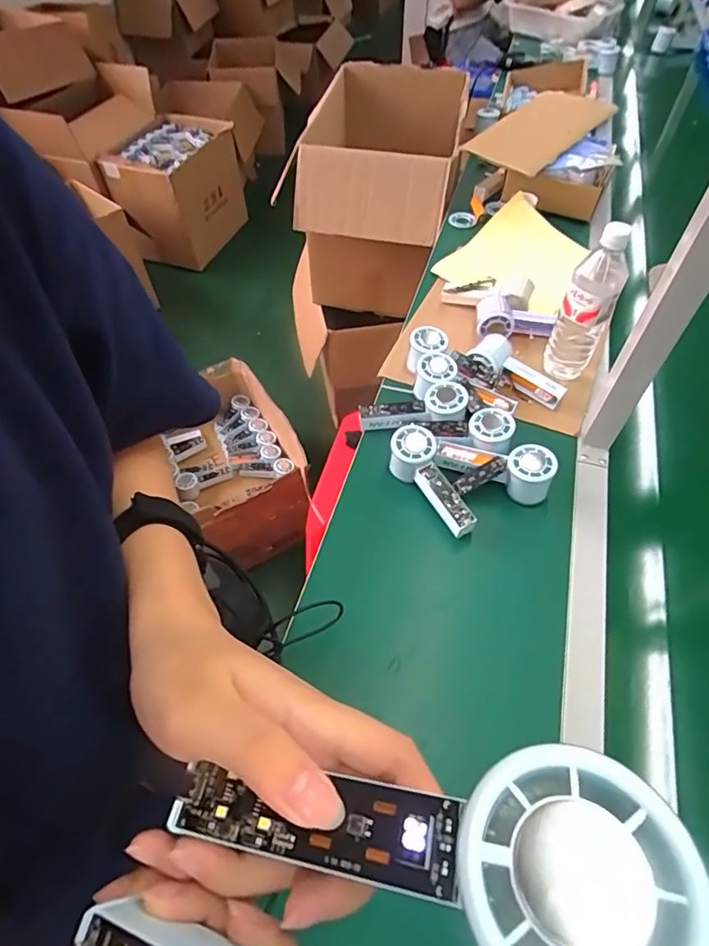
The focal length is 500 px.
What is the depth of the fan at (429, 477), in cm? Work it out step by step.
Edges: (401, 427), (457, 538)
Actual size: about 16.2 cm
Size in pixels = sqrt((457 - 401)^2 + (538 - 427)^2) = 124 px
Depth = focal length * actual size / size in pixels = 500 * 16.2 / 124 = 65.3 cm
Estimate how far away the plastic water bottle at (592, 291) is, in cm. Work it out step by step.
Edges: (621, 221), (555, 379)
Actual size: about 23.7 cm
Size in pixels = sqrt((621 - 555)^2 + (379 - 221)^2) = 171 px
Depth = focal length * actual size / size in pixels = 500 * 23.7 / 171 = 69.3 cm
